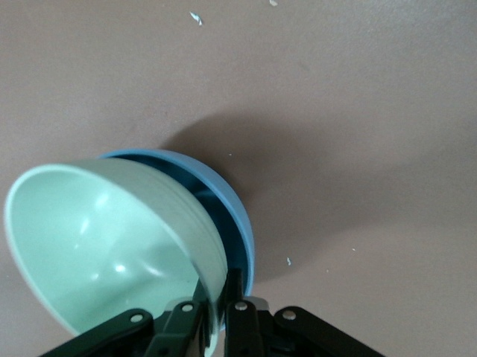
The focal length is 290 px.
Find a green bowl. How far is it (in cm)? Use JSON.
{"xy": [109, 238], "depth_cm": 18.0}
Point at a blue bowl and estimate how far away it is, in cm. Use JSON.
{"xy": [229, 208], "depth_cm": 15.4}
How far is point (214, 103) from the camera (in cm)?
19.5
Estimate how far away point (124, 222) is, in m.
0.182
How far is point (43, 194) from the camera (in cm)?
14.5
